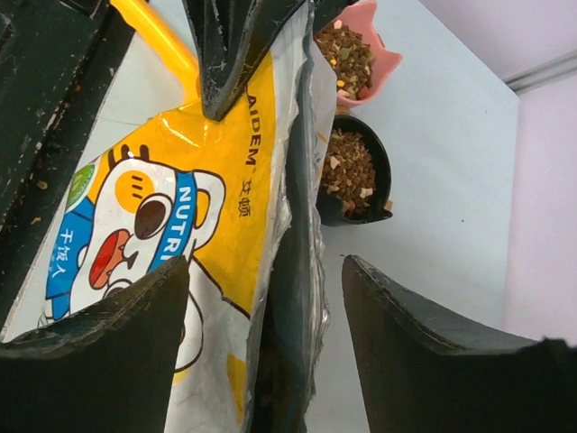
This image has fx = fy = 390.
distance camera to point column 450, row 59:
70.0 cm
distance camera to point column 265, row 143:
15.7 cm
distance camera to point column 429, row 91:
65.3 cm
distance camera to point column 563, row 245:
67.2 cm
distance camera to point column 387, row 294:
10.3 cm
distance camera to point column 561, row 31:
71.2 cm
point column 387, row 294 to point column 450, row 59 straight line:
71.5 cm
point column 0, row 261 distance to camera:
30.3 cm
